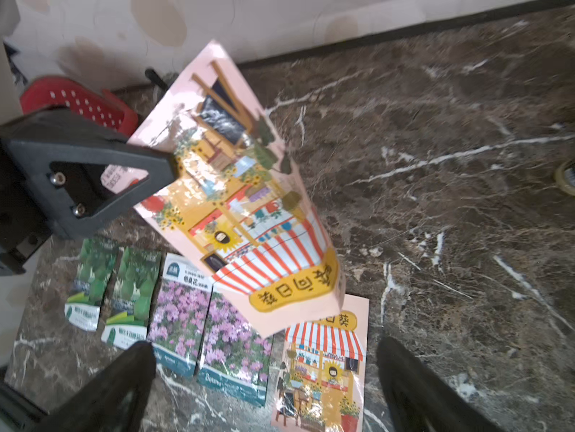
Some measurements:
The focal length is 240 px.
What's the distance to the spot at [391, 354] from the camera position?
89 mm, roughly.
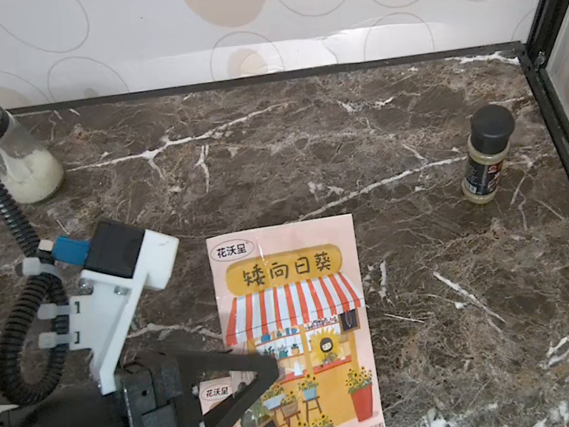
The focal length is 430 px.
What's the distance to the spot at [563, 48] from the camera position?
545 mm, roughly.
